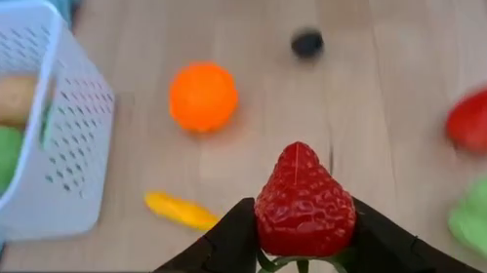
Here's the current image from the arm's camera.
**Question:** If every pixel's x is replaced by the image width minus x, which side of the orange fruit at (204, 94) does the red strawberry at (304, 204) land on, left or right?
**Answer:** Left

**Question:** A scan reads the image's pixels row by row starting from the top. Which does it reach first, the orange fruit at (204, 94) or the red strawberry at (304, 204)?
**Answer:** The orange fruit

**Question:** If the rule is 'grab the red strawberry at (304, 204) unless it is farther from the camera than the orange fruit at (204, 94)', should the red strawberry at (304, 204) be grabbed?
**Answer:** Yes

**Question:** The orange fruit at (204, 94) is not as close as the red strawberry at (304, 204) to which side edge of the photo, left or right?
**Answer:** Right

